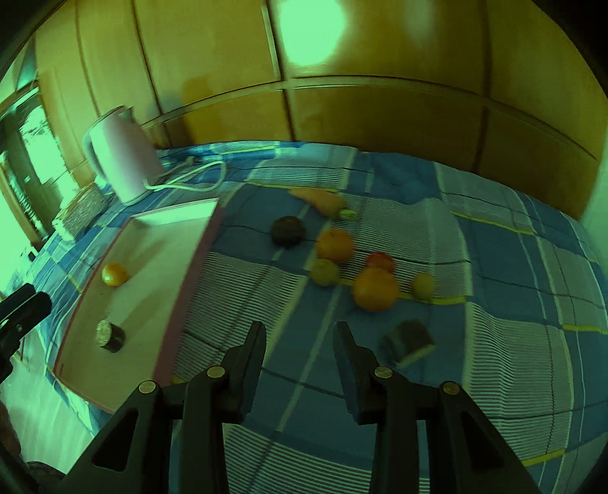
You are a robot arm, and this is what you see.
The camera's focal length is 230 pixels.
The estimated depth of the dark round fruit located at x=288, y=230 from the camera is twenty-six centimetres.
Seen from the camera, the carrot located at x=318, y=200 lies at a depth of thirty centimetres.
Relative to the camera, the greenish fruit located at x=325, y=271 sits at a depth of twenty-two centimetres.
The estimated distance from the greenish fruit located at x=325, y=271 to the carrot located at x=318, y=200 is twelve centimetres.
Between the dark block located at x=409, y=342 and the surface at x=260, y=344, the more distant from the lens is the dark block located at x=409, y=342.
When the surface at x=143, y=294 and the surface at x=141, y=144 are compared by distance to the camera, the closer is the surface at x=143, y=294.
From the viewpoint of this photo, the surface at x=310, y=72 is thirty-two centimetres away.
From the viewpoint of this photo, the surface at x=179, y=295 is twenty centimetres away.
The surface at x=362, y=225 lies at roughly twenty-eight centimetres from the camera.
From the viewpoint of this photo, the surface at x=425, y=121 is thirty-two centimetres away.
